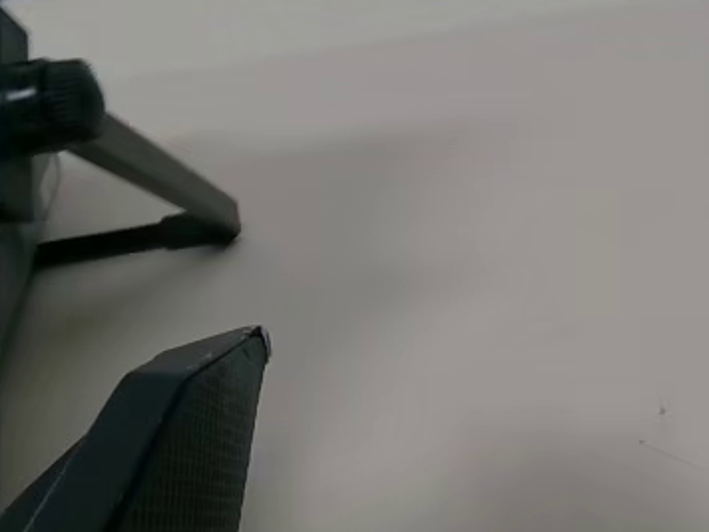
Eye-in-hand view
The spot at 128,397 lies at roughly 7.6cm from the camera.
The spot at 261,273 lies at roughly 22.9cm from the camera.
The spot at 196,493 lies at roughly 7.9cm from the camera.
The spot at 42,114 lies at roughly 13.0cm from the camera.
